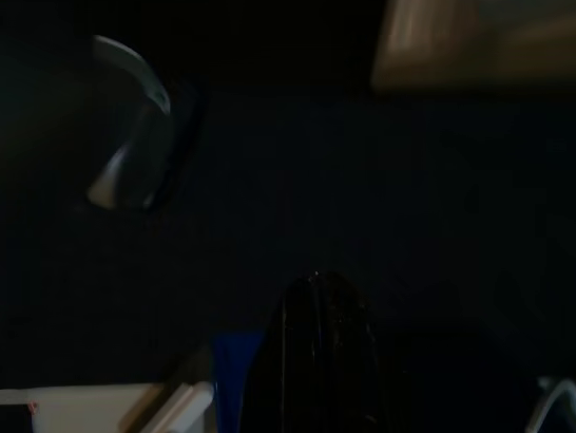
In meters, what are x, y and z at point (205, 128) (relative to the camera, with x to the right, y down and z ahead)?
(-0.114, -0.121, 0.585)

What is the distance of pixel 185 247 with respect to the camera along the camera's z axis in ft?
2.09

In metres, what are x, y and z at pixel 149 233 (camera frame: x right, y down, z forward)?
(-0.203, 0.026, 0.620)

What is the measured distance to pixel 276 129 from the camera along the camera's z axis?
0.61 meters

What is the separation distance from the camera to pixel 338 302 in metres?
0.09

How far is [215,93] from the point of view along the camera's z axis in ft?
1.90

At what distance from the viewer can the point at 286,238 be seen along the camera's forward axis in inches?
26.16

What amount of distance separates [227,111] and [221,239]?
18.7cm

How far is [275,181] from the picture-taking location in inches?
24.86

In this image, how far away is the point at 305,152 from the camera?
2.058ft

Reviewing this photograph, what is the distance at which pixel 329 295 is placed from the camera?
0.09 metres

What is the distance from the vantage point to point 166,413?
67.7cm

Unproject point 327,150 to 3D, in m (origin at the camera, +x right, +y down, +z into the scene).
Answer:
(0.058, -0.097, 0.631)
